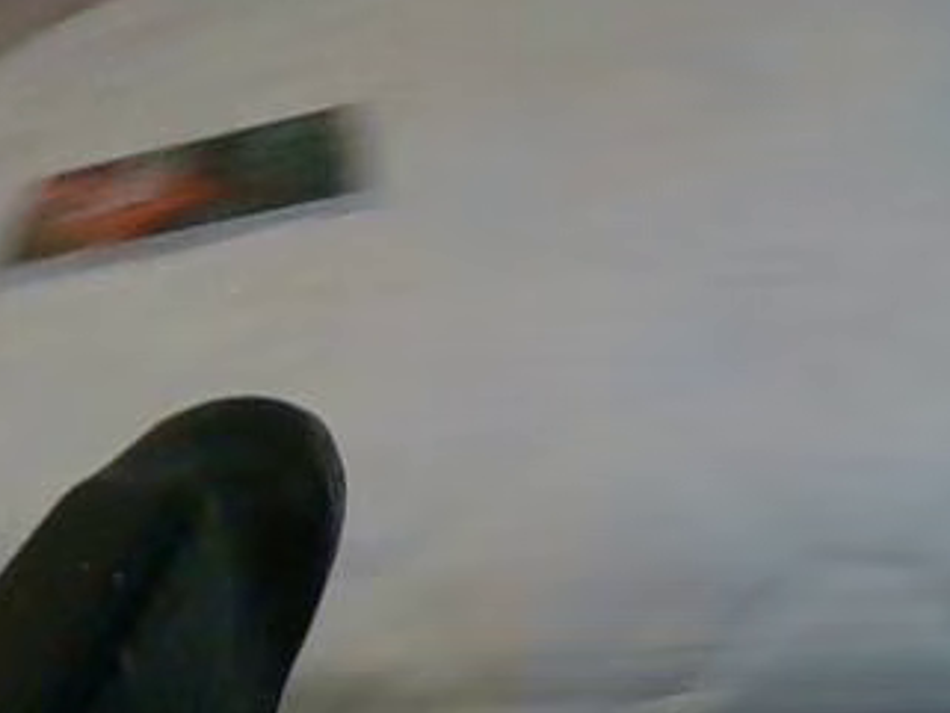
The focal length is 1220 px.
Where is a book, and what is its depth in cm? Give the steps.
Position in the image: (285, 164)
Edges: (12, 229), (360, 147)
Size in pixels = sqrt((360 - 12)^2 + (229 - 147)^2) = 358 px
Physical size: about 20.2 cm
Distance = focal length * physical size / size in pixels = 1220 * 20.2 / 358 = 68.8 cm
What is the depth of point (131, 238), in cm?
65.6
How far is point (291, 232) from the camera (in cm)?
63.6
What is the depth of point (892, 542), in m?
0.412
